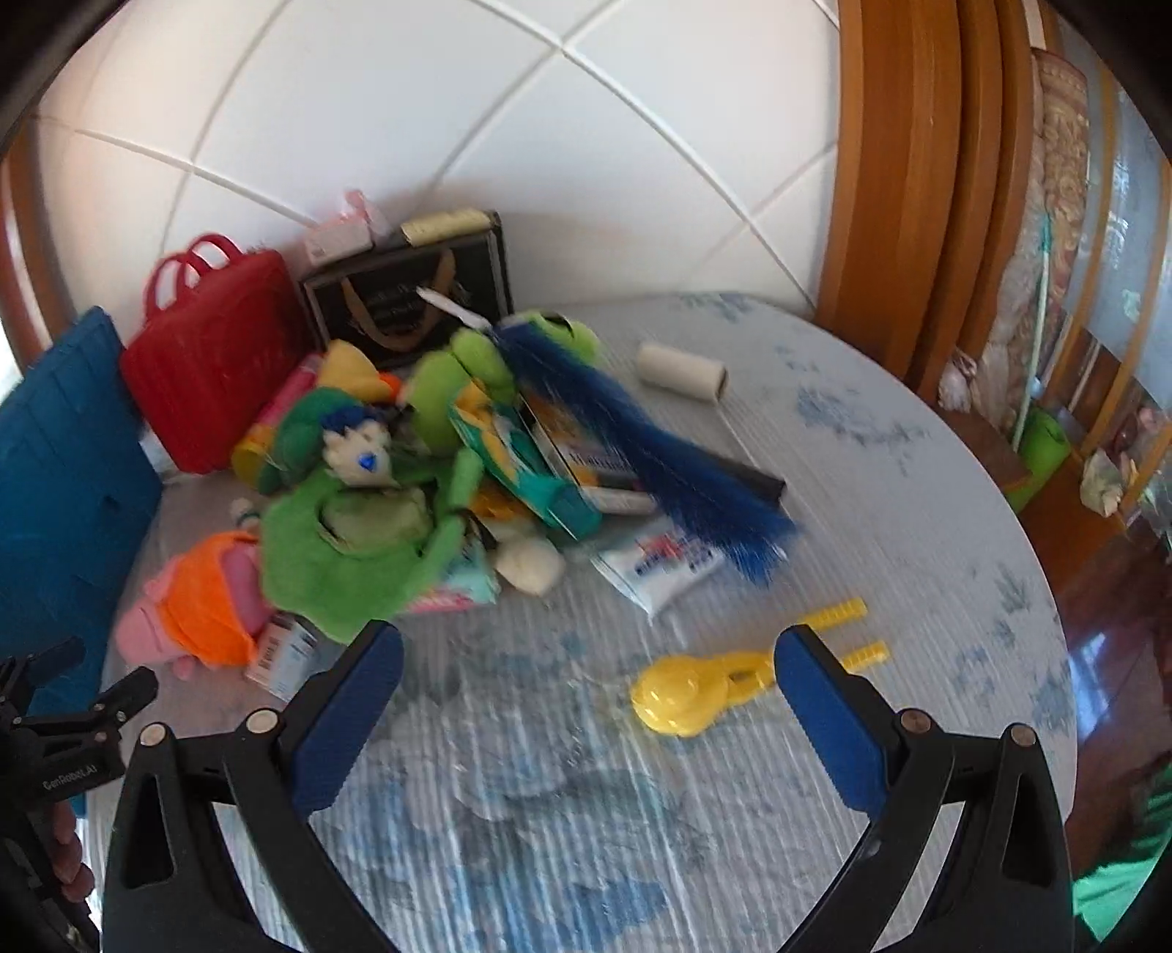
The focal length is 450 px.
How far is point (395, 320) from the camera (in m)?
0.52
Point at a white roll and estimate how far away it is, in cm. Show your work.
Pixel: (681, 372)
Edge pixels: (636, 358), (725, 386)
Size in the image = √((725 - 636)² + (386 - 358)²) = 93 px
True size ≈ 10.4 cm
Distance from the camera = focal length × true size / size in the image = 450 × 10.4 / 93 = 50.3 cm
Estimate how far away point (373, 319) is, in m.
0.51
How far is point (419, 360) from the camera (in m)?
0.57
